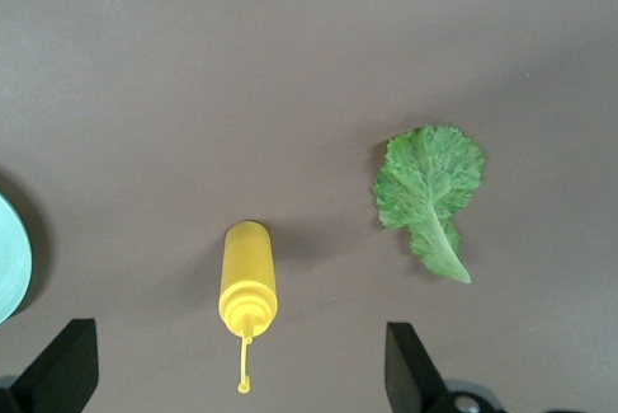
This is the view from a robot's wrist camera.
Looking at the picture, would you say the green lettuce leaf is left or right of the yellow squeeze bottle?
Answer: right
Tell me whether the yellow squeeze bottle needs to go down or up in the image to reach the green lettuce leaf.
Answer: up
